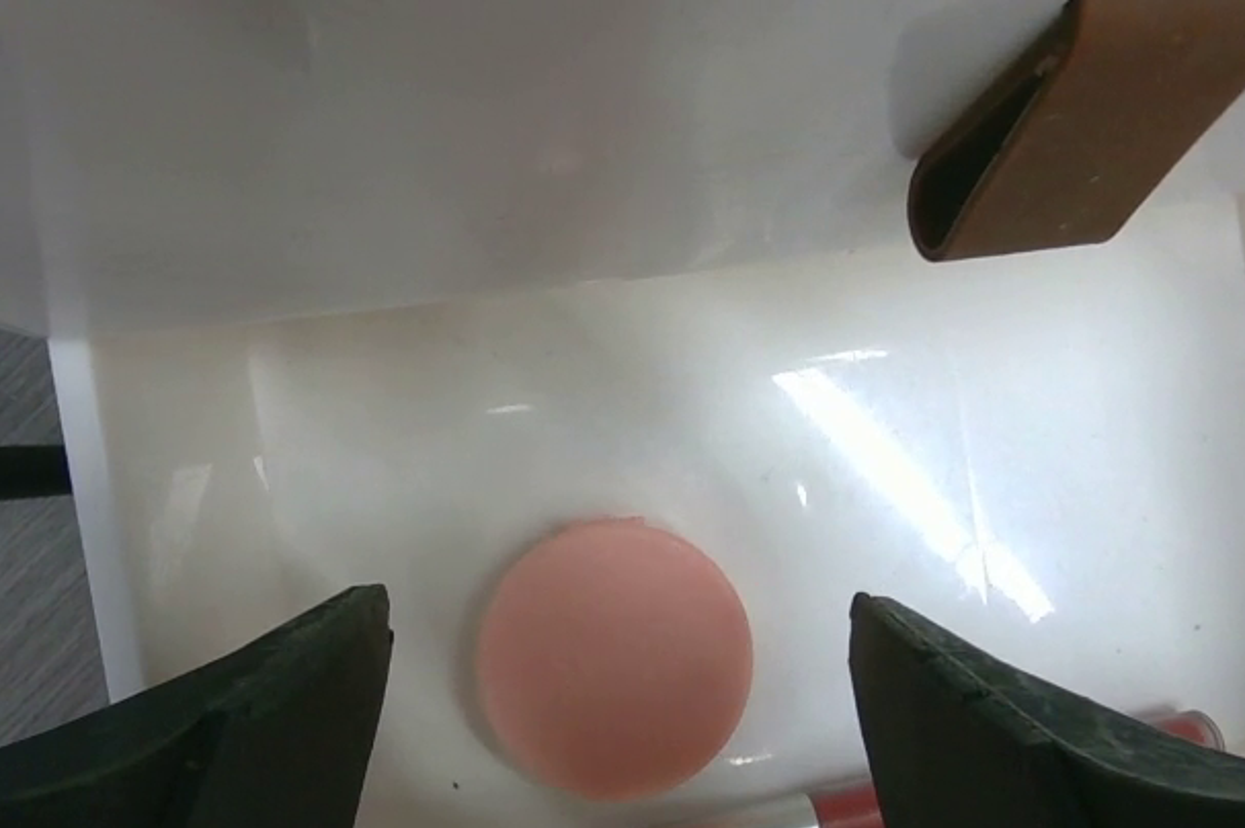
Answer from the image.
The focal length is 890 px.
1. How wide must the gripper open to fit around the pink round compact seen at [616, 636] (mm)? Digits only.
56
